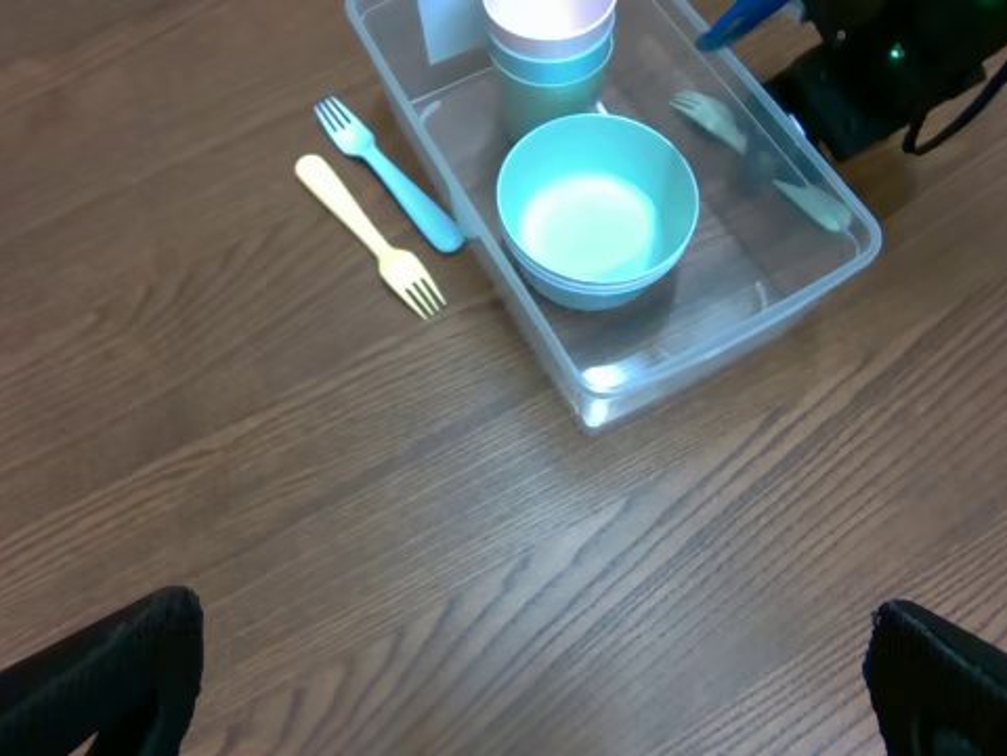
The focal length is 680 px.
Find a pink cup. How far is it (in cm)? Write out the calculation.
Pixel: (550, 30)
Edges: (489, 30), (609, 30)
Apparent size = 609 − 489 = 120 px
Actual size ≈ 6.8 cm
Depth = focal length × actual size / apparent size = 680 × 6.8 / 120 = 38.5 cm
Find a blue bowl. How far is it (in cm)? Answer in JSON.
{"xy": [598, 185], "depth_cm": 45.5}
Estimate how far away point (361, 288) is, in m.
0.46
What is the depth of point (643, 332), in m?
0.44
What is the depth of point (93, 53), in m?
0.54
